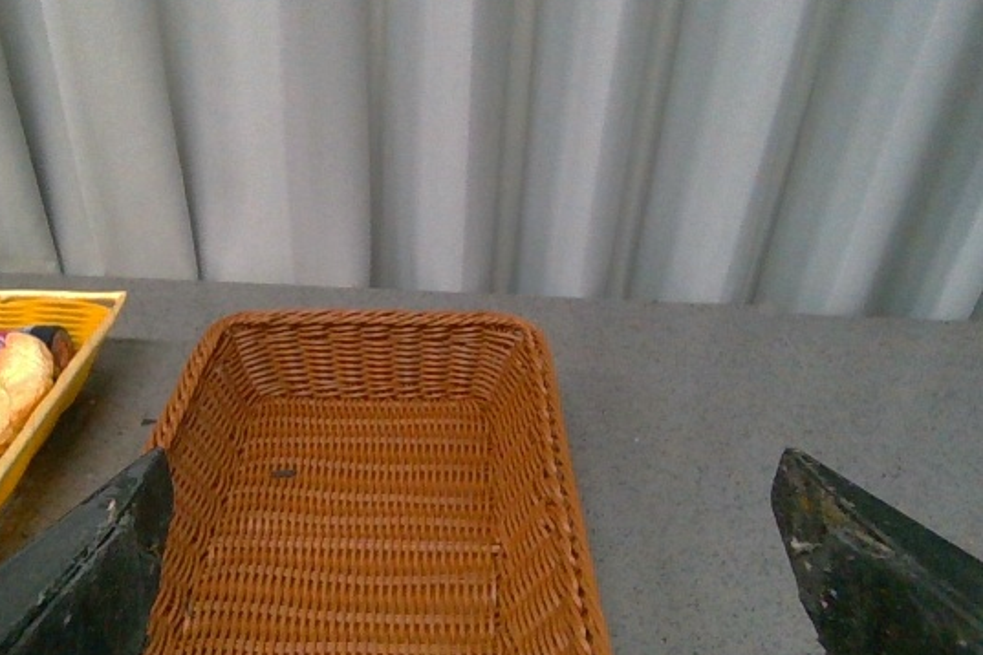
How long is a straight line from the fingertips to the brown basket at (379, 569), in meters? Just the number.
0.331
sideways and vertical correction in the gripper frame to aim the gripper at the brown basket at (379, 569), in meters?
left by 0.019 / down by 0.262
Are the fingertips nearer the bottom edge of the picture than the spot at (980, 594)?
no
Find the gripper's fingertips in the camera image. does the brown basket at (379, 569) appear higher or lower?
lower
